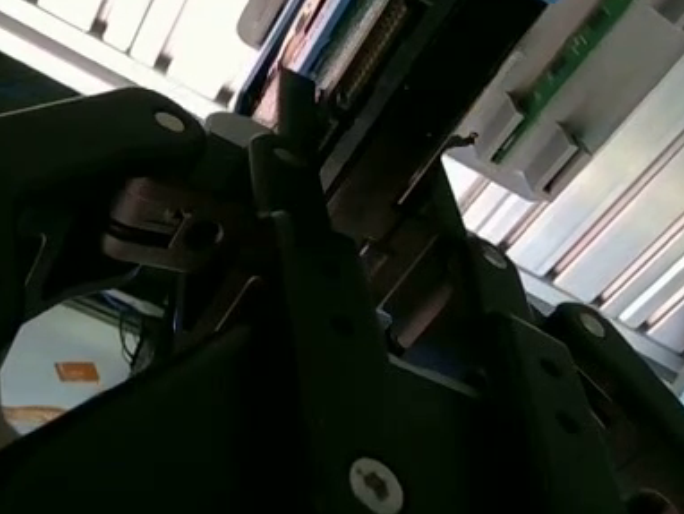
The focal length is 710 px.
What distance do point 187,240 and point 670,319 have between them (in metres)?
0.448

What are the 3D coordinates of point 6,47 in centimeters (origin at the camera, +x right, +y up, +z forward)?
(-19.2, 12.0, 38.5)

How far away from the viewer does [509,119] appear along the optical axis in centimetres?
37.6

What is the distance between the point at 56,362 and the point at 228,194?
4.778ft

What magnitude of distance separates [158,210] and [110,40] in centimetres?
31.7

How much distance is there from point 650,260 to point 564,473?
1.354 feet

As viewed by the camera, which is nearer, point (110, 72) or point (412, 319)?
point (412, 319)

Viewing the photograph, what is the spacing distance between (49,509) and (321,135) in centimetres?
8.6

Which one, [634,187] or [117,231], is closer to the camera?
[117,231]

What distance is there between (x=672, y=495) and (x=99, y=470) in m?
0.080

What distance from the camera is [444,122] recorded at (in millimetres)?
132

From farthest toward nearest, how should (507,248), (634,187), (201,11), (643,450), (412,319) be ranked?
(507,248), (634,187), (201,11), (412,319), (643,450)

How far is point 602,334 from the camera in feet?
0.409

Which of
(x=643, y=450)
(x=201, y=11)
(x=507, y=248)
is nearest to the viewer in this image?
(x=643, y=450)

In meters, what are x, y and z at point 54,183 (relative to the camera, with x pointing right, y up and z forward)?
(-0.036, 0.009, 0.087)

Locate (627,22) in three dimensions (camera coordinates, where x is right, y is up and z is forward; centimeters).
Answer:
(14.7, 12.1, 36.5)

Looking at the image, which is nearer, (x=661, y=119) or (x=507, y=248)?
(x=661, y=119)

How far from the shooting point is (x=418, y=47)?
0.125 meters

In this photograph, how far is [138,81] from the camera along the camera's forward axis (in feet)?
1.300

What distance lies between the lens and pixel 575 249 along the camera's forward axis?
457 millimetres

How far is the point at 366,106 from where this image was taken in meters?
0.130

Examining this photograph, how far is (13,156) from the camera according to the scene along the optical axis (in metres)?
0.086

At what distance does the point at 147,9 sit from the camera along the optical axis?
0.372 metres
